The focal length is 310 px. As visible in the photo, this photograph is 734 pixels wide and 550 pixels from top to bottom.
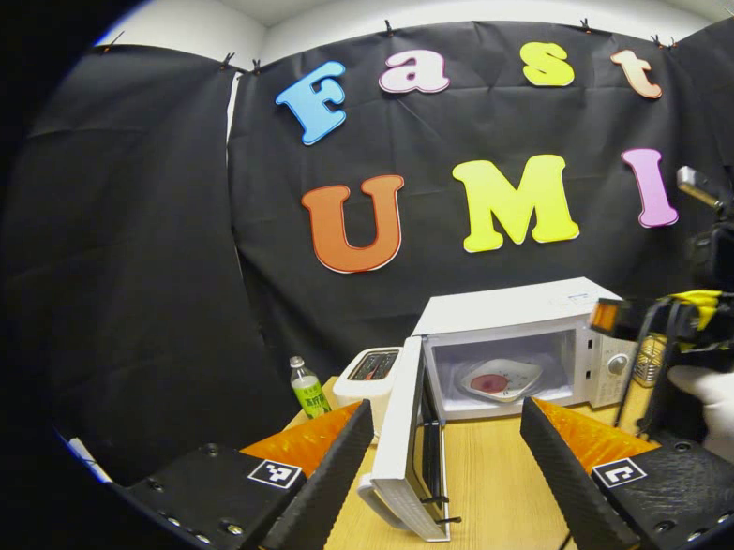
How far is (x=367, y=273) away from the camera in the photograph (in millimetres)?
841

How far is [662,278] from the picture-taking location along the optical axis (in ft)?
1.870

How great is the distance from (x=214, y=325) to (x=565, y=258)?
104.5cm

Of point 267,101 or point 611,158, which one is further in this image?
point 267,101

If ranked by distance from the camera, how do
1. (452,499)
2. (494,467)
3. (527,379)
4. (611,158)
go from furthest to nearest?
(611,158), (527,379), (494,467), (452,499)

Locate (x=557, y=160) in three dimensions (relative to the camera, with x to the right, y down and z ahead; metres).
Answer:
(0.520, -0.384, 0.672)

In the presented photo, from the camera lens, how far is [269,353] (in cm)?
92.8

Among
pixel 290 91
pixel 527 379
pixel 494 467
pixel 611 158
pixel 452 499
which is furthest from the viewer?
pixel 290 91

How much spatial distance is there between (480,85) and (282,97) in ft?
2.154

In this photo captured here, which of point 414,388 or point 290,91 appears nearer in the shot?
point 414,388

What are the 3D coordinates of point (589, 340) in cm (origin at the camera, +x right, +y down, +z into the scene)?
(36.3, 13.1, 38.9)

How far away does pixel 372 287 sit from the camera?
84.1 cm

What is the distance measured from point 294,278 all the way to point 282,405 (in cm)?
49.1

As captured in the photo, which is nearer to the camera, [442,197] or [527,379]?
[527,379]

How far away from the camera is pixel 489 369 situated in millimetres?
591

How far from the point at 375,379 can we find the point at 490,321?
240mm

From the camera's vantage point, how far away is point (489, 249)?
758 millimetres

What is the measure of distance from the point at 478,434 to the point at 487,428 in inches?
0.94

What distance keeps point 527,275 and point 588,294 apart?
0.885 ft

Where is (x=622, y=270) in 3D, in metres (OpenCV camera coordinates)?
(0.715, -0.015, 0.621)

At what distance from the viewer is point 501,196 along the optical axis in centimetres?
73.3

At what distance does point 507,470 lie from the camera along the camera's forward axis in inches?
13.49

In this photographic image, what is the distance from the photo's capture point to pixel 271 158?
0.874 metres
